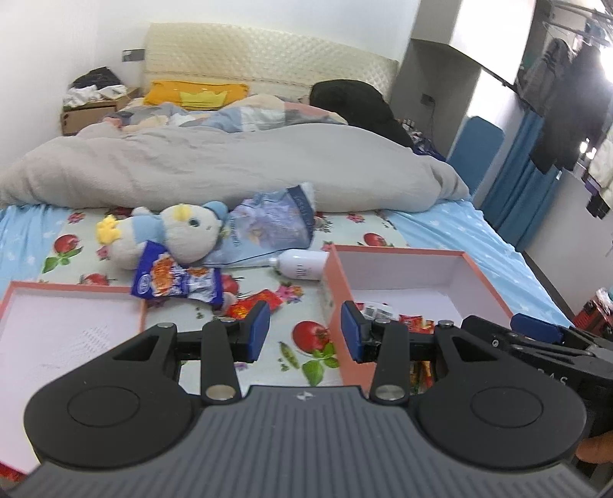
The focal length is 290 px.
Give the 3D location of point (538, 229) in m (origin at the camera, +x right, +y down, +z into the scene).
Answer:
(2.056, -0.103, 1.928)

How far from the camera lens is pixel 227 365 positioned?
7.2 centimetres

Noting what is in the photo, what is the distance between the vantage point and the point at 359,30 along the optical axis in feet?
5.492

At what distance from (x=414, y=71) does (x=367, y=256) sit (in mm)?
2070

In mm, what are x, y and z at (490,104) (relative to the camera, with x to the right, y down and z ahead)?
(1430, -1064, 1697)

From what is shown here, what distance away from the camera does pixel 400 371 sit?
0.226 ft

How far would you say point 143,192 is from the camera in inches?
23.64

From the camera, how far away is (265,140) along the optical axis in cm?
95.0

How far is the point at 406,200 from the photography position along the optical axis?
0.900m

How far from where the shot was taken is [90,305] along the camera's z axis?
399 millimetres

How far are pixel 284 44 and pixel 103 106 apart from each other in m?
1.253

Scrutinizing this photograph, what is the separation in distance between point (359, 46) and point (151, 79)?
151.6cm

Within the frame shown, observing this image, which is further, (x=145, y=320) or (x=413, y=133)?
(x=413, y=133)

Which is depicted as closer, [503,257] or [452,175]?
[503,257]

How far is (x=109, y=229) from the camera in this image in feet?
1.429

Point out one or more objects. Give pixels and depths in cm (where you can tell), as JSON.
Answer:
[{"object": "plush toy", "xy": [172, 231], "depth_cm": 49.3}, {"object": "large pale blue bag", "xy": [267, 226], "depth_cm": 59.6}, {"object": "white bottle", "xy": [302, 264], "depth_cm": 56.2}, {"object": "red packet", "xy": [252, 304]}, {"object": "grey duvet", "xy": [229, 168], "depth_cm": 74.5}]

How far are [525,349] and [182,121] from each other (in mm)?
1312

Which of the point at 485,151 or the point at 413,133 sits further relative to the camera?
the point at 413,133
